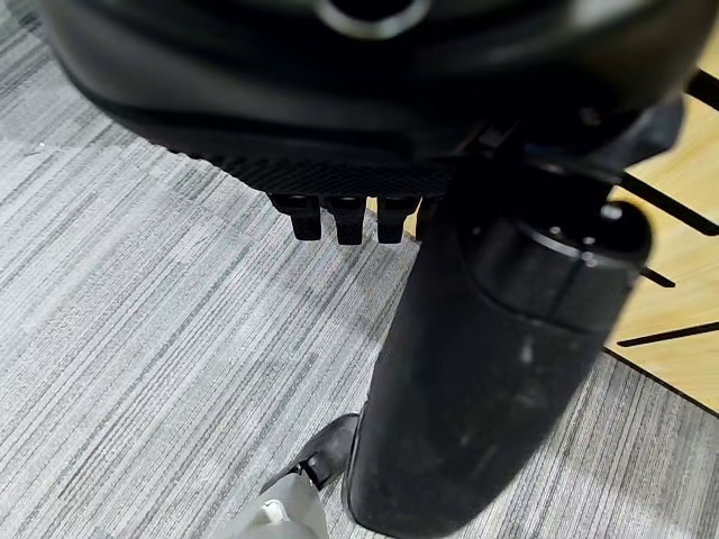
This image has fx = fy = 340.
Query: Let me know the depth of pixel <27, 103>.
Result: It's about 704 mm away.
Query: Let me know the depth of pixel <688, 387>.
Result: It's about 575 mm away.
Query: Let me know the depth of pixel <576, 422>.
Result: It's about 629 mm away.
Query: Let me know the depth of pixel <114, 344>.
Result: It's about 578 mm away.
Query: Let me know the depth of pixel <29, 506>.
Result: It's about 495 mm away.
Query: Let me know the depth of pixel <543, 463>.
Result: It's about 603 mm away.
